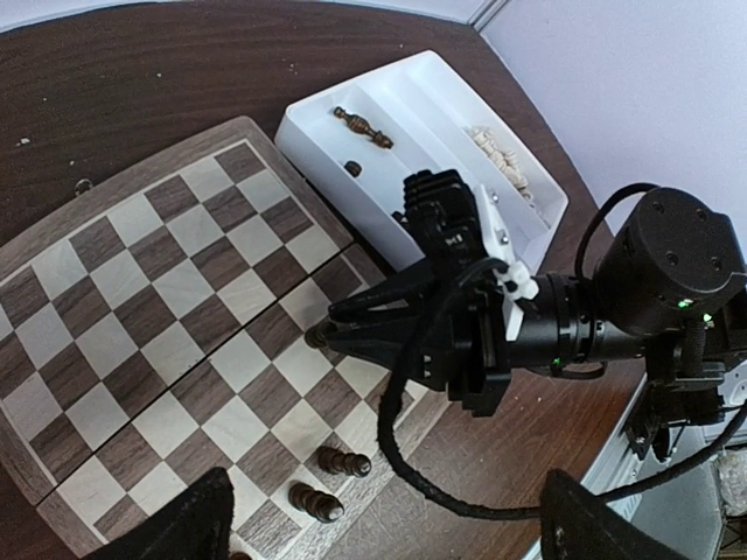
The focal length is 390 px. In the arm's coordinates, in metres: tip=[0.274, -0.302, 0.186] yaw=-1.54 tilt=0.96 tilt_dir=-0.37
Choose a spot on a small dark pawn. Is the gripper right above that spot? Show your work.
Small dark pawn: pixel (322, 506)
Where the gripper would land: (267, 471)
Offset right in the image ≈ 0.021 m
Offset up in the image ≈ -0.016 m
Image right, in the arm's axes = (cos(yaw), sin(yaw)) = (cos(-1.54), sin(-1.54)) = (0.031, -1.000)
Image up, in the arm's axes = (-sin(yaw), cos(yaw)) = (1.000, 0.031)
Move = offset right × image right + offset up × image up = 0.021 × (0.031, -1.000) + (-0.016) × (1.000, 0.031) = (-0.015, -0.021) m
Target = tip + move = (0.274, -0.302) + (-0.015, -0.021) = (0.259, -0.323) m
Distance to move = √((-0.015)² + (-0.021)²) = 0.026 m
Lined up (within 0.02 m)? 0.026 ≥ 0.02, so no
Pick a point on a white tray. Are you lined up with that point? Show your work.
White tray: pixel (416, 99)
Where the gripper would land: (267, 471)
Offset right in the image ≈ 0.118 m
Offset up in the image ≈ 0.390 m
Image right, in the arm's axes = (cos(yaw), sin(yaw)) = (cos(-1.54), sin(-1.54)) = (0.031, -1.000)
Image up, in the arm's axes = (-sin(yaw), cos(yaw)) = (1.000, 0.031)
Move = offset right × image right + offset up × image up = 0.118 × (0.031, -1.000) + 0.390 × (1.000, 0.031) = (0.394, -0.106) m
Target = tip + move = (0.274, -0.302) + (0.394, -0.106) = (0.668, -0.408) m
Distance to move = √(0.394² + (-0.106)²) = 0.408 m
Lined up (within 0.02 m)? 0.408 ≥ 0.02, so no
